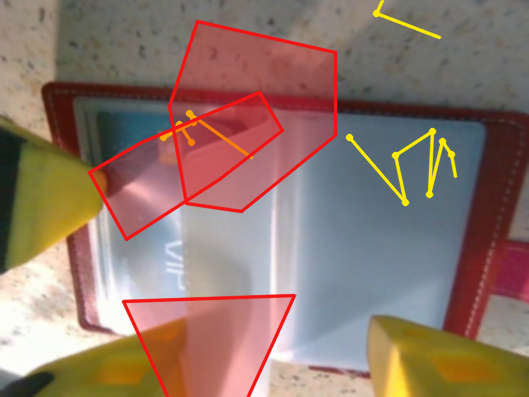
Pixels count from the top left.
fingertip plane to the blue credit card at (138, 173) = 4.7 cm
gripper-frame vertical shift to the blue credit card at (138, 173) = 2.6 cm up
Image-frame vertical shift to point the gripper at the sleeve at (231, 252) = up
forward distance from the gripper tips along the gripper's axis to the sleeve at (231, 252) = 0.8 cm
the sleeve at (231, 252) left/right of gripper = left
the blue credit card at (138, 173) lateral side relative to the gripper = left
